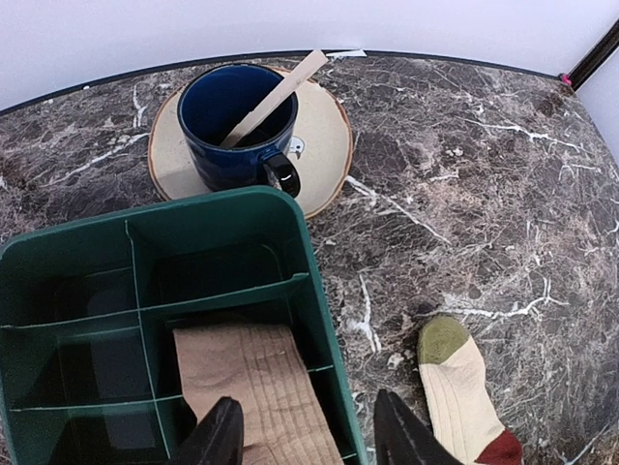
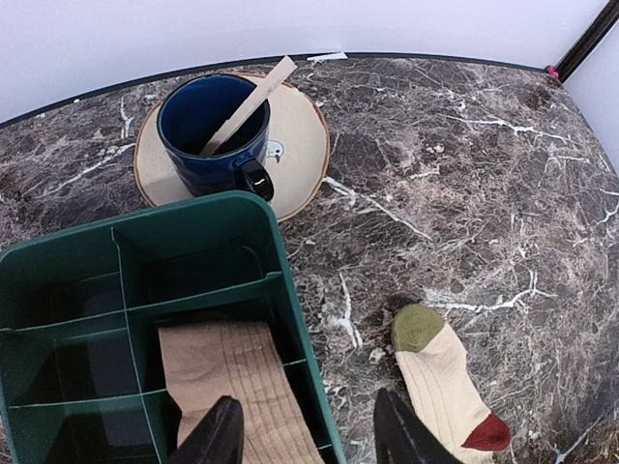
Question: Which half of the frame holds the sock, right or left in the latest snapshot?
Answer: Right.

